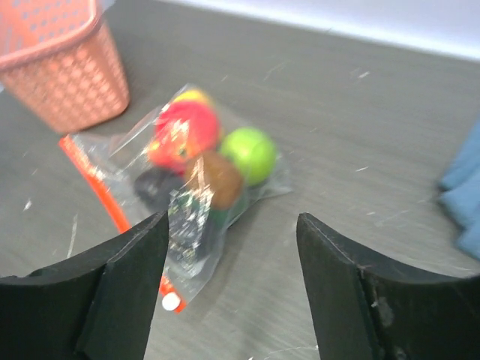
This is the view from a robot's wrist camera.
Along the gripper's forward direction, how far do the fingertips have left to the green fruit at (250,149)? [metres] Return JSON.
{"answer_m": 0.177}

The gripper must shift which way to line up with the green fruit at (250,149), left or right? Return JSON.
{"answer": "right"}

